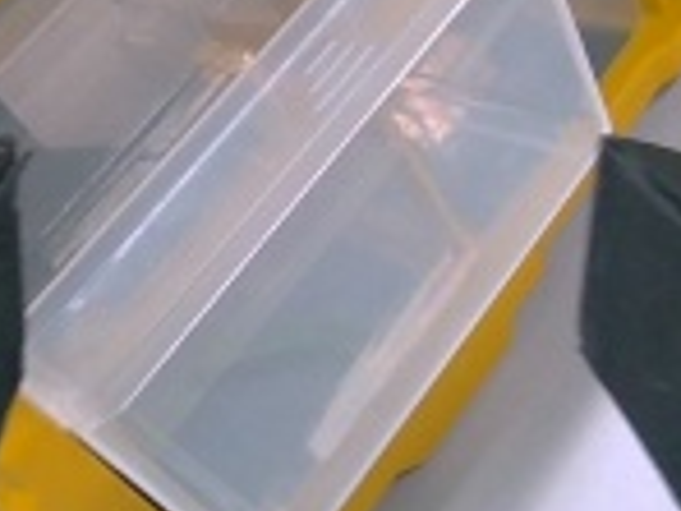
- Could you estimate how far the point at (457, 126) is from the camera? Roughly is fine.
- Around 7in.
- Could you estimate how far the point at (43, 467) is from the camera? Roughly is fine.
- Around 9in.
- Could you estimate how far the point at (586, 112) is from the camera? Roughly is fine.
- Around 8in.
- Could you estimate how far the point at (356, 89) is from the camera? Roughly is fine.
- Around 6in.
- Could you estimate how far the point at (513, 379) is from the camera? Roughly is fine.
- Around 13in.
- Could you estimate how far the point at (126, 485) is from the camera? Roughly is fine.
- Around 10in.
